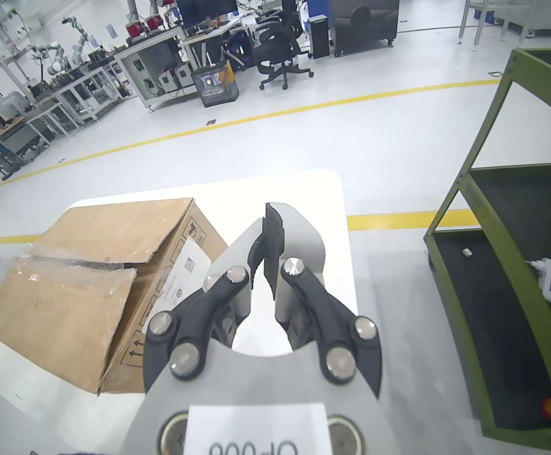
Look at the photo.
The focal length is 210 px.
Estimate the camera's range to the green cart near (467, 176). I need it in m. Tell me briefly. About 0.55 m from the camera.
How far is the point at (215, 107) from where the picture was taken, in m? Tell me briefly. 2.67 m or so.
camera to the point at (217, 194) longer than camera to the point at (69, 169)? Reply YES or NO. NO
Could you estimate how far the point at (459, 101) is from the camera, in m? Answer in a sentence. That's 1.51 m.
